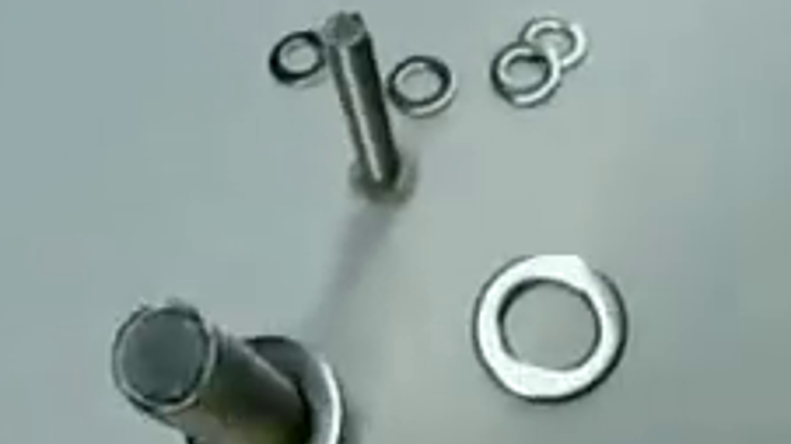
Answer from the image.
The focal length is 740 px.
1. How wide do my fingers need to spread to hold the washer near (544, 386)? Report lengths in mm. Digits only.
35
